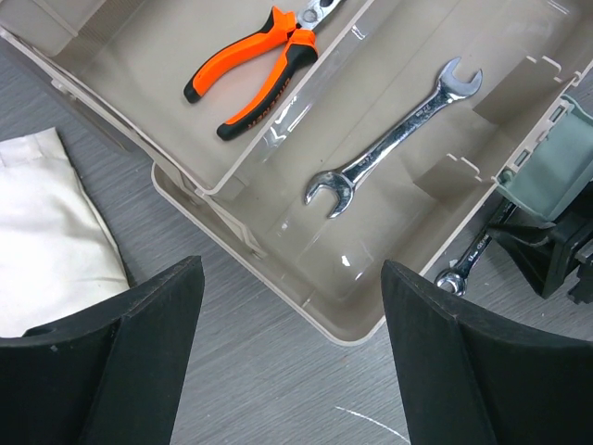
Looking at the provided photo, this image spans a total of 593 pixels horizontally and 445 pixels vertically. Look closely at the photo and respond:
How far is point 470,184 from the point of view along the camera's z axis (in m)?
0.28

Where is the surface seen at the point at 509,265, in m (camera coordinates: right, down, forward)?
(0.211, 0.041, 0.359)

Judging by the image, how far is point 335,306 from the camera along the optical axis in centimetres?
35.7

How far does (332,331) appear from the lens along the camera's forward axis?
26.4cm

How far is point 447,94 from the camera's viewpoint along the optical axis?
37.6 cm

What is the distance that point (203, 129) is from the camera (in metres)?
0.27

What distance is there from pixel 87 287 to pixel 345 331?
10.11 inches

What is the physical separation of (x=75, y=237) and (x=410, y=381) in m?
0.37

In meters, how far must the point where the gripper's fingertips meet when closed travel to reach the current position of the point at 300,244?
0.23

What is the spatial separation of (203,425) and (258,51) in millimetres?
351

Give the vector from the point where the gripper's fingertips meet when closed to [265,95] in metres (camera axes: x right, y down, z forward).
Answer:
(-0.019, -0.105, 0.099)

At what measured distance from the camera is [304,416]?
14.08 inches

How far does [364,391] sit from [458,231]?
192 millimetres

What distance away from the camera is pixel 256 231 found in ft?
1.25

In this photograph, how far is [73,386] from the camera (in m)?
0.06

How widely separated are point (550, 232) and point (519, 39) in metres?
0.24

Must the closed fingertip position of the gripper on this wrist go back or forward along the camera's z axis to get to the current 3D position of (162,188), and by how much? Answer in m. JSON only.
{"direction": "forward", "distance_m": 0.132}

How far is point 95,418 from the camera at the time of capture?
0.07 m

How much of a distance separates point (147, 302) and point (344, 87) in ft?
1.15

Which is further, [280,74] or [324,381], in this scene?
[324,381]

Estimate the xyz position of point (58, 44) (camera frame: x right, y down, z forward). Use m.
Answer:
(-0.144, -0.109, 0.217)

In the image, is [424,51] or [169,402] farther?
[424,51]

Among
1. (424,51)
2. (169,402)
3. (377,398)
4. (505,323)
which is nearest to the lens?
(505,323)

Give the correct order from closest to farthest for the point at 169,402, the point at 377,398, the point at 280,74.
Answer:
the point at 169,402 < the point at 280,74 < the point at 377,398

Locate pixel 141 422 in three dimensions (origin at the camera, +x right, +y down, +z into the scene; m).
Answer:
(-0.039, 0.050, 0.090)

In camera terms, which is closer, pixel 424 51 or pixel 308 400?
pixel 308 400

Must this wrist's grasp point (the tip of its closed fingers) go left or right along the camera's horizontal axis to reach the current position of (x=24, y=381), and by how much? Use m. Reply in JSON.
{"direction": "left", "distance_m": 0.038}
